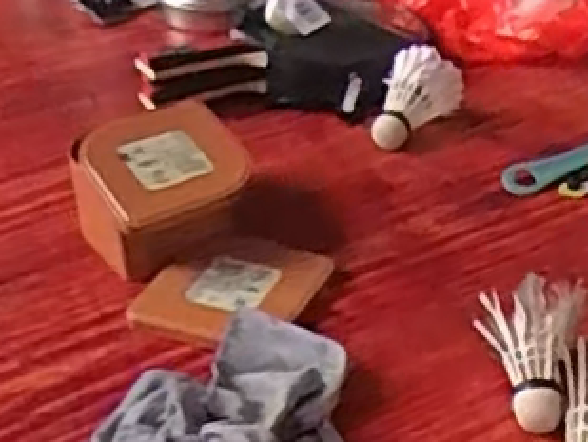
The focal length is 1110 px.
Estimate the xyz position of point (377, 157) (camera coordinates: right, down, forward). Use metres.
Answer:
(0.064, -0.049, 0.844)

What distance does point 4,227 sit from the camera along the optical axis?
790 millimetres

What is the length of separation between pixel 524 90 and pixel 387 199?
0.719 feet

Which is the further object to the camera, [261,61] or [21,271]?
[261,61]

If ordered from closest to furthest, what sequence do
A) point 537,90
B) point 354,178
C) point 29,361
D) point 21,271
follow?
point 29,361 → point 21,271 → point 354,178 → point 537,90

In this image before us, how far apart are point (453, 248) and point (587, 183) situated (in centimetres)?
12.2

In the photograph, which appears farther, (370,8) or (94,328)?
(370,8)

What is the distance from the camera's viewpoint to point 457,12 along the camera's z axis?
3.202 feet

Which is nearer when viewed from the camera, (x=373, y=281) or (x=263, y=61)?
(x=373, y=281)

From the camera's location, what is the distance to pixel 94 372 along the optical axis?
65.5 centimetres

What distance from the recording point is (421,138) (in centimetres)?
85.5

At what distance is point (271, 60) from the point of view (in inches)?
36.23

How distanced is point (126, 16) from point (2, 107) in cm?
18.4

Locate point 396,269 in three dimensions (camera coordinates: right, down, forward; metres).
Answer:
(0.067, 0.032, 0.722)

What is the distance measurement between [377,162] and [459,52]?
190 millimetres

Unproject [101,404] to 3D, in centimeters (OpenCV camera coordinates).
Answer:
(-10.6, 10.1, 62.7)

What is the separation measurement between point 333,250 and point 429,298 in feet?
0.262

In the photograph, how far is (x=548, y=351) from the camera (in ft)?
1.949

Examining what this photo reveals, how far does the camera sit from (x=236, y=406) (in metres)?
0.602

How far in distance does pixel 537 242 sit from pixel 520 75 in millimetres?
258

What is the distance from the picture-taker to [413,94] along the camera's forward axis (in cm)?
85.1

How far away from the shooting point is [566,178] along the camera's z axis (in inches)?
31.07

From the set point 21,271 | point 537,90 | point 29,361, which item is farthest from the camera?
point 537,90
